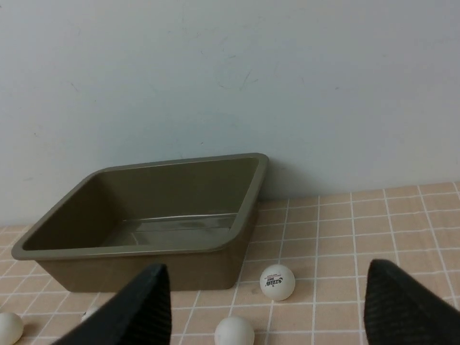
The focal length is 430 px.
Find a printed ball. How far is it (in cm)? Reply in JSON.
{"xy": [277, 282], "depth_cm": 48.1}
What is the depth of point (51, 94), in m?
0.67
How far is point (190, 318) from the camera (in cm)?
51.1
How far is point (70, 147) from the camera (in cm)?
71.1
